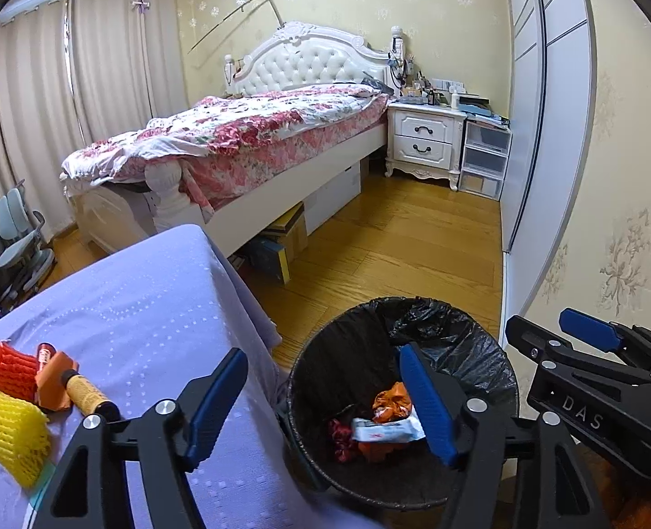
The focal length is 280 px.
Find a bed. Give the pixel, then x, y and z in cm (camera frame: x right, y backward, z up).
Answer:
(251, 143), at (-22.1, -76.9, 36.8)

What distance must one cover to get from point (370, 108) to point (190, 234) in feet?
4.917

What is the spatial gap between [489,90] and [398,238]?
58.44 inches

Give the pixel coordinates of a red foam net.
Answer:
(3, 370)

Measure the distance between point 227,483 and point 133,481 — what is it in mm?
64

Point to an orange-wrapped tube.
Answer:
(76, 389)

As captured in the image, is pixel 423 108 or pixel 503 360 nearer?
pixel 503 360

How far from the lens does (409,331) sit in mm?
363

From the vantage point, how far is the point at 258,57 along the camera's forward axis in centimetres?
215.0

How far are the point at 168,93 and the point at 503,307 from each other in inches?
139.20

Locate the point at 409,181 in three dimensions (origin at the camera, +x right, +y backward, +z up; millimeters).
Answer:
(599, -1880, 600)

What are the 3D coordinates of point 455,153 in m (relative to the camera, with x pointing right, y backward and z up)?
(0.863, -1.611, 0.743)

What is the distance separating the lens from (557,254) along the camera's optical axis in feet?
1.493

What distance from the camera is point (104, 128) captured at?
185.6 cm

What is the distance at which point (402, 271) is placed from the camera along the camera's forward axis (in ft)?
3.725

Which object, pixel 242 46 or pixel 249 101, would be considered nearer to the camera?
pixel 249 101

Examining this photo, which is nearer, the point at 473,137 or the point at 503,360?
the point at 503,360

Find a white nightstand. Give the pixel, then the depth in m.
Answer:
[426,138], 1.640 m

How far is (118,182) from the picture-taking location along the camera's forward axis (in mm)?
635

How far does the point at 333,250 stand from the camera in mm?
1264

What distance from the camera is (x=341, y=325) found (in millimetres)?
358

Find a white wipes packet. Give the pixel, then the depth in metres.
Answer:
(385, 430), 0.282 metres

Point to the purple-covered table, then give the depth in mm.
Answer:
[137, 320], 197 mm
